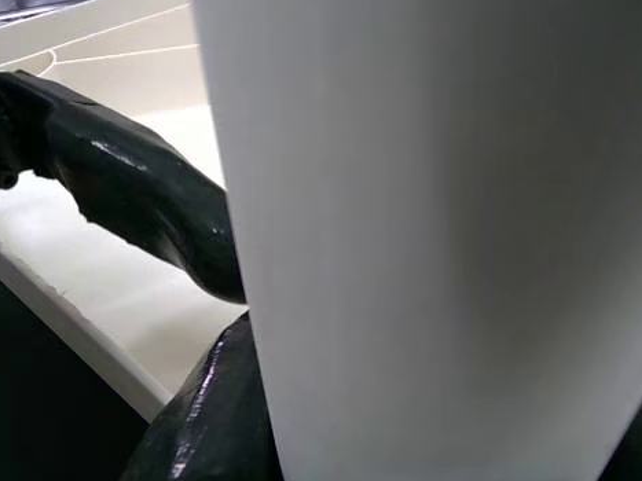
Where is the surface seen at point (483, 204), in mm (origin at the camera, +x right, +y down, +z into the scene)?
(14, -3, 47)

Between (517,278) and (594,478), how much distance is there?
0.084ft

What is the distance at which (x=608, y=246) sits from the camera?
4.8cm

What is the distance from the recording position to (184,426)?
0.198ft

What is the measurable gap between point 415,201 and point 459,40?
14 mm

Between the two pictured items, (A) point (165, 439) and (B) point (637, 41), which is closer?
(B) point (637, 41)

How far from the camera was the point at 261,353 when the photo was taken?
0.058 metres

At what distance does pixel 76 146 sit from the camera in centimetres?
11.5

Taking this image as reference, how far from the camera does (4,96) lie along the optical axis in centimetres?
12.8

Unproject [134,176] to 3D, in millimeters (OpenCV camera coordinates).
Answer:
(-36, -12, 108)

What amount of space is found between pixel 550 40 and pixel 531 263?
1.9cm

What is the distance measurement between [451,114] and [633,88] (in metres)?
0.014

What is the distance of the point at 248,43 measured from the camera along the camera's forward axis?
50 mm

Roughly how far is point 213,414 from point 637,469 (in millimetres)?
46

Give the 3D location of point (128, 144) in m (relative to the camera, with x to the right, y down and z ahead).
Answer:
(-0.038, -0.019, 0.112)

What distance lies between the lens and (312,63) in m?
0.048

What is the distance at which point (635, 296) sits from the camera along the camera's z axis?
0.052m

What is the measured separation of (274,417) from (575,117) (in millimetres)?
42

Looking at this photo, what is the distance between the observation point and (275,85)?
0.166 feet
